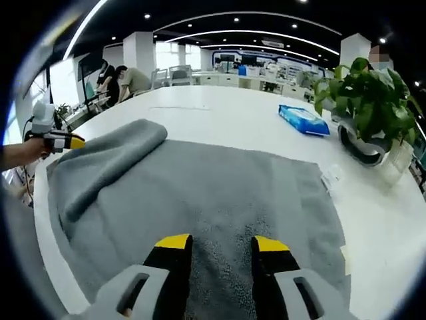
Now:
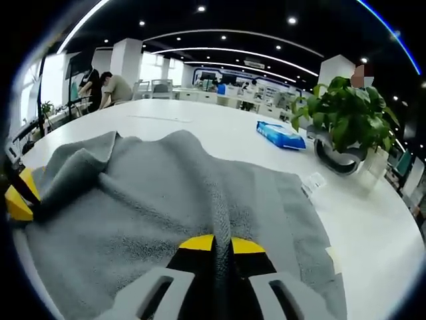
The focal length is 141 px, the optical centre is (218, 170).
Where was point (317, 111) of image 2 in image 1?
[340, 94]
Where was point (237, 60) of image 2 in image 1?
[254, 40]
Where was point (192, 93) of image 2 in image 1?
[213, 76]
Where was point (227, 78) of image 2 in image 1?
[247, 59]
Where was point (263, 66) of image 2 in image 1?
[282, 45]
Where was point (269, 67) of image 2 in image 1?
[288, 46]
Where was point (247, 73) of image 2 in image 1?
[267, 52]
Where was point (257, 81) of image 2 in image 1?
[278, 60]
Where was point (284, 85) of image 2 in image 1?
[306, 64]
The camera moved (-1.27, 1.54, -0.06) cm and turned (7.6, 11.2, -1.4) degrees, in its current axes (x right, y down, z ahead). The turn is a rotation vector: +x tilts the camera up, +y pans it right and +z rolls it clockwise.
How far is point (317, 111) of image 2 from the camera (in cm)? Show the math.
In image 1: (340, 94)
Lens distortion: too large to triangulate
Depth ≈ 32.4 cm
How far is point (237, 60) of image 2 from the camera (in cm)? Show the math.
In image 1: (254, 40)
Lens distortion: too large to triangulate
Depth ≈ 460.8 cm
